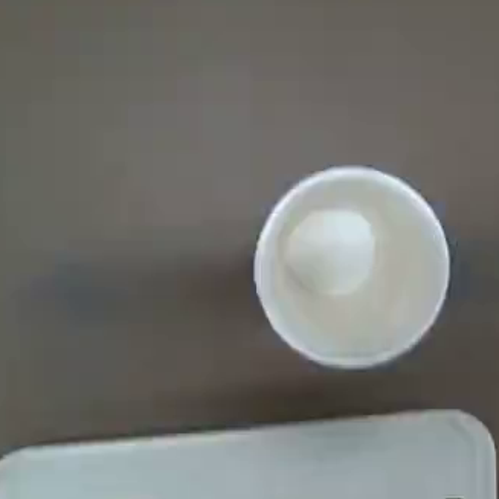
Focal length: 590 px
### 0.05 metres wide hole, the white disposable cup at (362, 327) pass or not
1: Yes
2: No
2

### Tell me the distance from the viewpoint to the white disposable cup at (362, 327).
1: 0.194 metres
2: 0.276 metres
2

